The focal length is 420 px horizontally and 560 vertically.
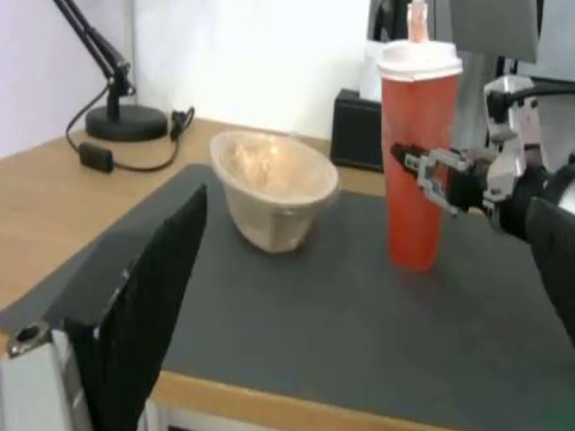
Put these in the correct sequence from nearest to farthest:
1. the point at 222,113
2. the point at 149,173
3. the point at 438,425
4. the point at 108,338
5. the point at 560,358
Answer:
the point at 108,338 → the point at 438,425 → the point at 560,358 → the point at 149,173 → the point at 222,113

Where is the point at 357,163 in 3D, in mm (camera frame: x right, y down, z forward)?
(131, -73, 764)

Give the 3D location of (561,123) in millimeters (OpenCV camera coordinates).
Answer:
(1936, -490, 2733)

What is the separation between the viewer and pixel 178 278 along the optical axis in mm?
115

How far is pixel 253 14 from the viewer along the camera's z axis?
35.86 inches

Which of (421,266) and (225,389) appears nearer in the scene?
(225,389)

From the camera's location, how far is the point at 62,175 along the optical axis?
63.7 cm

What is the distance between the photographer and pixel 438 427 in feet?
0.964

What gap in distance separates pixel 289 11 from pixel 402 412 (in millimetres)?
736

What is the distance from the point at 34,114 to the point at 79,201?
0.624 m

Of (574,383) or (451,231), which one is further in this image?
(451,231)

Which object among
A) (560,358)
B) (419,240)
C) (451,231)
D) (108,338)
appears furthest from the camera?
(451,231)

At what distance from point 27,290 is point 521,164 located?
45.1cm

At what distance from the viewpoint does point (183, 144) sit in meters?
0.814

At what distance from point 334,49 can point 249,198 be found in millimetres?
540

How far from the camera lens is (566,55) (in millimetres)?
2491

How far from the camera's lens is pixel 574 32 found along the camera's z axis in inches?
96.18

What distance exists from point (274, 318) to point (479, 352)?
0.188 metres

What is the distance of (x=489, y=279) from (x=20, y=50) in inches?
42.54

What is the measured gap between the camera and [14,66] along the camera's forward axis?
1045 millimetres

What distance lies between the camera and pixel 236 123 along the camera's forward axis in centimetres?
98.2

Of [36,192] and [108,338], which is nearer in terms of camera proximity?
[108,338]

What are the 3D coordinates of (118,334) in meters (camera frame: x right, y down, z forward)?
(-0.034, 0.018, 0.088)
